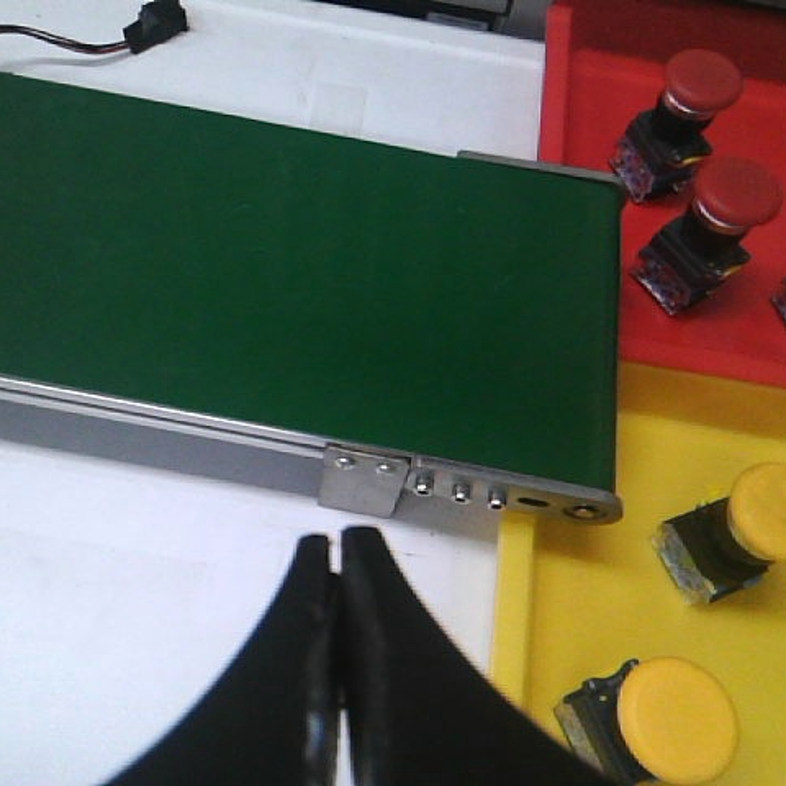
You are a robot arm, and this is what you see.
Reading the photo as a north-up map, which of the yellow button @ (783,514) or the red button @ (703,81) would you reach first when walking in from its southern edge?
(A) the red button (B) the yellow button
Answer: (B)
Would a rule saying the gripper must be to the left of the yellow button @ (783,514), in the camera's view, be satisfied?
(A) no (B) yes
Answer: (B)
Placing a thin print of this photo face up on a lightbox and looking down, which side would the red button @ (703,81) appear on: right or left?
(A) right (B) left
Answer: (A)
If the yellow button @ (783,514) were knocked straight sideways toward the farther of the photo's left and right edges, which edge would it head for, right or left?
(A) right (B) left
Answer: (B)
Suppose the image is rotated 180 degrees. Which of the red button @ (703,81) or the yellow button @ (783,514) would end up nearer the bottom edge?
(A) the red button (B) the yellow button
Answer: (A)
